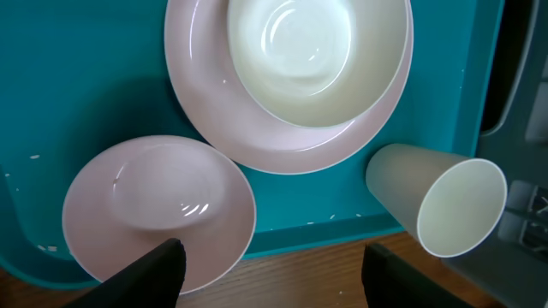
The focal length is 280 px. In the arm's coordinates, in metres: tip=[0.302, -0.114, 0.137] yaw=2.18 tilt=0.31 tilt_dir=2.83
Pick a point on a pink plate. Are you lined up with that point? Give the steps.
Pink plate: at (214, 115)
Going straight down, the gripper lands at: (235, 164)
Offset right in the image ≈ -0.012 m
Offset up in the image ≈ 0.030 m
Image right, in the arm's axes = (cos(yaw), sin(yaw)) = (cos(2.18), sin(2.18)) = (-0.572, 0.820)
Image up, in the arm's axes = (-sin(yaw), cos(yaw)) = (-0.820, -0.572)
Move = offset right × image right + offset up × image up = -0.012 × (-0.572, 0.820) + 0.030 × (-0.820, -0.572) = (-0.018, -0.027) m
Goal = tip + move = (0.302, -0.114) + (-0.018, -0.027) = (0.284, -0.141) m
Length of the move = √((-0.018)² + (-0.027)²) = 0.032 m
Lined up (within 0.02 m)? 0.032 ≥ 0.02, so no
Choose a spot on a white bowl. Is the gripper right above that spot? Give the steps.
White bowl: at (317, 51)
Going straight down, the gripper lands at: (235, 164)
Offset right in the image ≈ 0.068 m
Offset up in the image ≈ 0.078 m
Image right, in the arm's axes = (cos(yaw), sin(yaw)) = (cos(2.18), sin(2.18)) = (-0.572, 0.820)
Image up, in the arm's axes = (-sin(yaw), cos(yaw)) = (-0.820, -0.572)
Move = offset right × image right + offset up × image up = 0.068 × (-0.572, 0.820) + 0.078 × (-0.820, -0.572) = (-0.103, 0.011) m
Goal = tip + move = (0.302, -0.114) + (-0.103, 0.011) = (0.199, -0.103) m
Length of the move = √((-0.103)² + 0.011²) = 0.104 m
Lined up (within 0.02 m)? 0.104 ≥ 0.02, so no
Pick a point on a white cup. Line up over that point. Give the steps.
White cup: at (445, 201)
Going straight down, the gripper lands at: (235, 164)
Offset right in the image ≈ 0.164 m
Offset up in the image ≈ -0.035 m
Image right, in the arm's axes = (cos(yaw), sin(yaw)) = (cos(2.18), sin(2.18)) = (-0.572, 0.820)
Image up, in the arm's axes = (-sin(yaw), cos(yaw)) = (-0.820, -0.572)
Move = offset right × image right + offset up × image up = 0.164 × (-0.572, 0.820) + (-0.035) × (-0.820, -0.572) = (-0.065, 0.154) m
Goal = tip + move = (0.302, -0.114) + (-0.065, 0.154) = (0.237, 0.040) m
Length of the move = √((-0.065)² + 0.154²) = 0.167 m
Lined up already (within 0.02 m)? 0.167 ≥ 0.02, so no
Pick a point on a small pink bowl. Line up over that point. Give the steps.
Small pink bowl: at (158, 205)
Going straight down, the gripper lands at: (235, 164)
Offset right in the image ≈ -0.057 m
Offset up in the image ≈ -0.038 m
Image right, in the arm's axes = (cos(yaw), sin(yaw)) = (cos(2.18), sin(2.18)) = (-0.572, 0.820)
Image up, in the arm's axes = (-sin(yaw), cos(yaw)) = (-0.820, -0.572)
Move = offset right × image right + offset up × image up = -0.057 × (-0.572, 0.820) + (-0.038) × (-0.820, -0.572) = (0.064, -0.025) m
Goal = tip + move = (0.302, -0.114) + (0.064, -0.025) = (0.366, -0.139) m
Length of the move = √(0.064² + (-0.025)²) = 0.069 m
Lined up already (within 0.02 m)? 0.069 ≥ 0.02, so no
